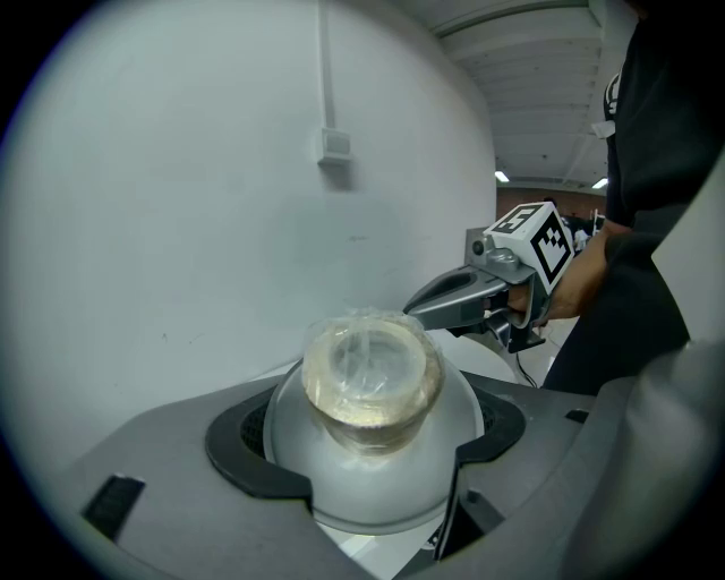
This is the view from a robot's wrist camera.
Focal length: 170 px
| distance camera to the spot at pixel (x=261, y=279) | 38.6 cm |
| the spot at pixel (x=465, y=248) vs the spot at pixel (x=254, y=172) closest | the spot at pixel (x=254, y=172) |
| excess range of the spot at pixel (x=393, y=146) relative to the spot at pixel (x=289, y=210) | 13.5 cm |
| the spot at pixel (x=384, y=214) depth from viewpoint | 57.9 cm |
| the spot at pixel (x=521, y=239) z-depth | 11.3 cm |
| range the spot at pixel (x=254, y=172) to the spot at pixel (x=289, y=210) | 12.3 cm |
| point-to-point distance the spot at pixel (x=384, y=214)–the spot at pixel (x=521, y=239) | 52.1 cm |
